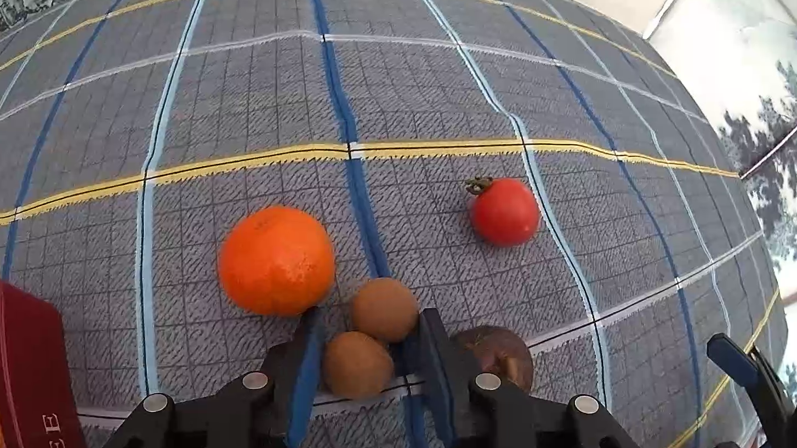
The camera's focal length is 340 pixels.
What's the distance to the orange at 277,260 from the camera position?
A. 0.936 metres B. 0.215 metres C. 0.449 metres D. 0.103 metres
D
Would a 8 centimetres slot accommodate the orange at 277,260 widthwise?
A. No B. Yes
B
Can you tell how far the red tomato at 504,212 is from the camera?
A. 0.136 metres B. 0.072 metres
A
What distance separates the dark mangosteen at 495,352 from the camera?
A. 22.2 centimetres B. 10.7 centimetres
B
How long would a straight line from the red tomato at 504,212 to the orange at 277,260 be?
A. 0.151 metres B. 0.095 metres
B
